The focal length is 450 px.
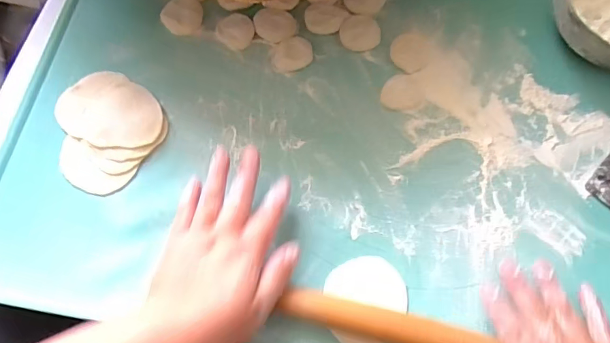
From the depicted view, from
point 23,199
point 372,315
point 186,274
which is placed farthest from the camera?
point 23,199

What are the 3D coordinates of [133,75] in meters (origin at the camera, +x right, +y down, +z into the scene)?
(-0.159, -0.089, 0.416)

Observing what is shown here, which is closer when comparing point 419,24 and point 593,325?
point 593,325

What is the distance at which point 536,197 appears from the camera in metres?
0.386

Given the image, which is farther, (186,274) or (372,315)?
(372,315)

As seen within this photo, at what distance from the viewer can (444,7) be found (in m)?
0.451

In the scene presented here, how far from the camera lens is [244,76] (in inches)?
16.54

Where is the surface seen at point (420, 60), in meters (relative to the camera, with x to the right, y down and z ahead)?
(0.109, -0.105, 0.425)

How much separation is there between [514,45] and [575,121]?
93 millimetres

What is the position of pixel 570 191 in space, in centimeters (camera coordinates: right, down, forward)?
(23.0, 1.7, 38.9)

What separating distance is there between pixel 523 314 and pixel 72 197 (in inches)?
14.37

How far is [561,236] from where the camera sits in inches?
14.78

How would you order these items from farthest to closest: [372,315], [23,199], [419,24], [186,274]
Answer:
[419,24]
[23,199]
[372,315]
[186,274]

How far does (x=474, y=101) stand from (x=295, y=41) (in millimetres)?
175

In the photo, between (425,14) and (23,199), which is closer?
(23,199)

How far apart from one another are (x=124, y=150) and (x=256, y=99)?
12.3 centimetres

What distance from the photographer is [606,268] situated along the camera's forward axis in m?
0.367

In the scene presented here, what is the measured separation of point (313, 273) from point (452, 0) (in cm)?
30.7

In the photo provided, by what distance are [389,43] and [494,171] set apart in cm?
15.4

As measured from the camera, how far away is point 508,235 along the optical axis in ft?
1.227

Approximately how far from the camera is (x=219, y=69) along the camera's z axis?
1.382 ft

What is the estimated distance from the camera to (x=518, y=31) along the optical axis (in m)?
0.445

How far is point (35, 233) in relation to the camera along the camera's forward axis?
1.192ft
